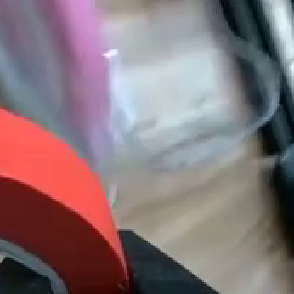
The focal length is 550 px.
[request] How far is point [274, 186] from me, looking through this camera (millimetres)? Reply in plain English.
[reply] The z-distance from the camera to point [274, 186] is 599 millimetres.
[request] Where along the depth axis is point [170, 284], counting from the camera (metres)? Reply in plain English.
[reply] Relative to the camera, point [170, 284] sits at a depth of 0.082 metres.
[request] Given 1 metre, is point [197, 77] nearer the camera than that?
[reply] yep
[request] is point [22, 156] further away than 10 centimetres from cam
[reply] nope
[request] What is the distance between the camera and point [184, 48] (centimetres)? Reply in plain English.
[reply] From the lens, point [184, 48] is about 51.8 centimetres away.
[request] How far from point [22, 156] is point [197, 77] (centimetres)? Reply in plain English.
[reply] Point [197, 77] and point [22, 156] sit about 45.4 centimetres from each other.
